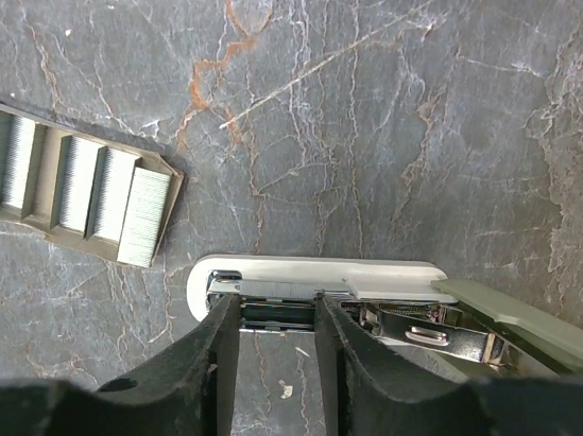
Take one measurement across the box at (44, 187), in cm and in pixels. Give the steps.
Actual size: about 3.9 cm
Edges: (32, 226), (65, 127)
Apparent size = sqrt((65 - 32)^2 + (226 - 127)^2) = 104 px
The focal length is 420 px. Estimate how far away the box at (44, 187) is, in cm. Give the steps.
Distance from the camera = focal length * actual size / apparent size = 420 * 3.9 / 104 = 15.8 cm
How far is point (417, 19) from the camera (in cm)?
14.1
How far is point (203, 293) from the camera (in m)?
0.165
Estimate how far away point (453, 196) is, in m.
0.165
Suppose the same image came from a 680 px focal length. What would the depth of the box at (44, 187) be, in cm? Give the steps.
Distance from the camera = focal length * actual size / apparent size = 680 * 3.9 / 104 = 25.5 cm
